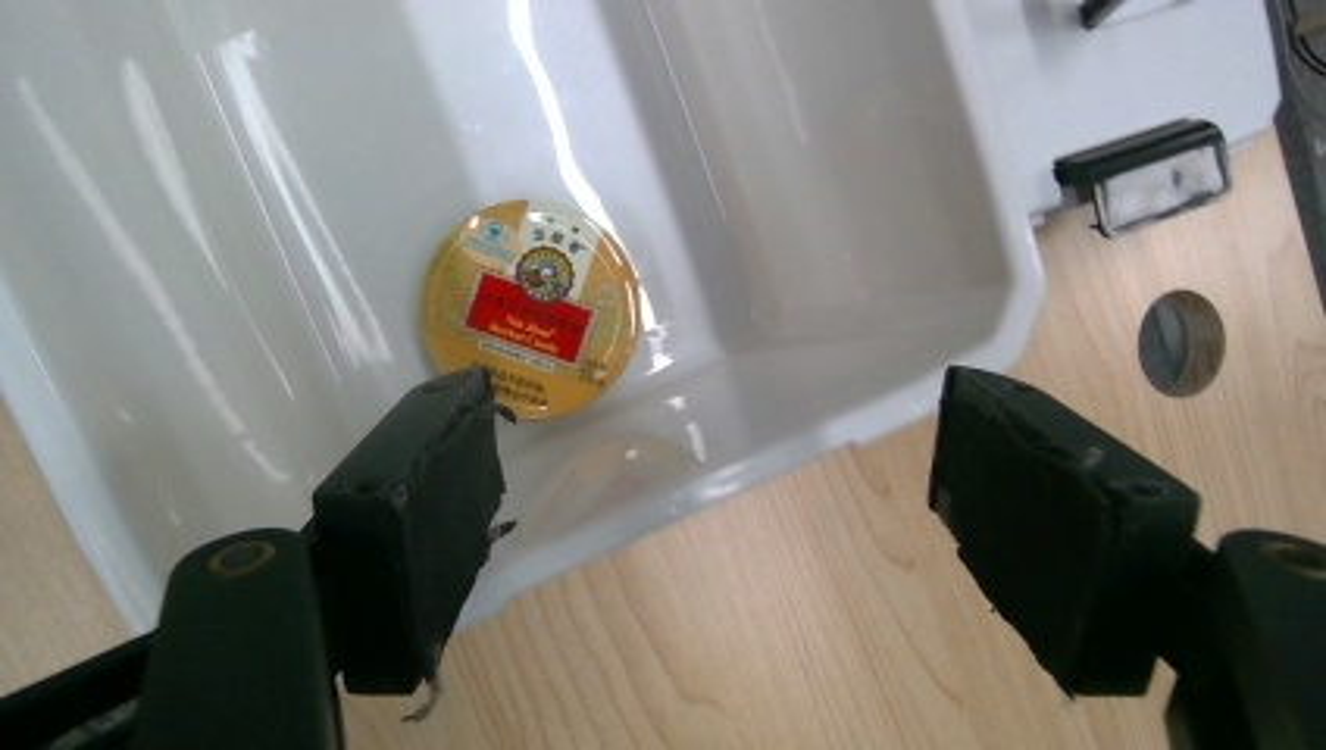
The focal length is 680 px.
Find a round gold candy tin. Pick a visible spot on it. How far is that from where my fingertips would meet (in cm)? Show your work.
Where the fingertips would meet: at (715, 414), depth: about 11.2 cm
Round gold candy tin: at (533, 285), depth: about 22.6 cm
Ahead = object depth - fingertip depth = 22.6 - 11.2 = 11.4 cm
Right of the fingertips: about -5.2 cm
Down from the fingertips: about -3.6 cm
Straight-line distance = sqrt(ahead^2 + right^2 + down^2) = sqrt(11.4^2 + (-5.2)^2 + (-3.6)^2) = 13.0 cm
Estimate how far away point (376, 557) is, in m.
0.070
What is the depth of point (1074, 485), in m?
0.071
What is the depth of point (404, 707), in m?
0.235
